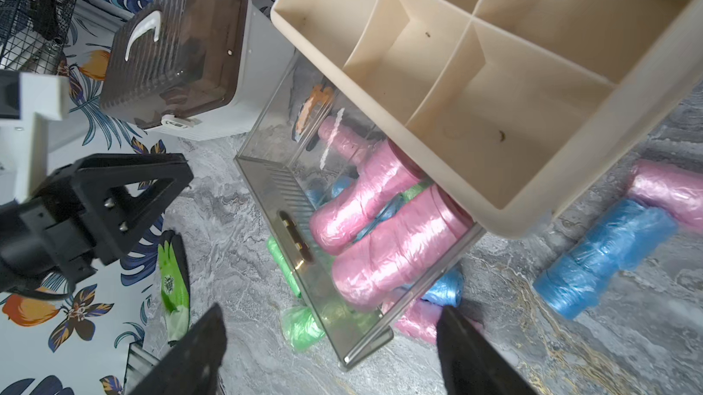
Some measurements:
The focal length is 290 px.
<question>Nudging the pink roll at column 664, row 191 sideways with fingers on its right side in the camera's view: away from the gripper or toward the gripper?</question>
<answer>toward the gripper</answer>
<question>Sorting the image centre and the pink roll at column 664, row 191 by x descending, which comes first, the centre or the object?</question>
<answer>the object</answer>
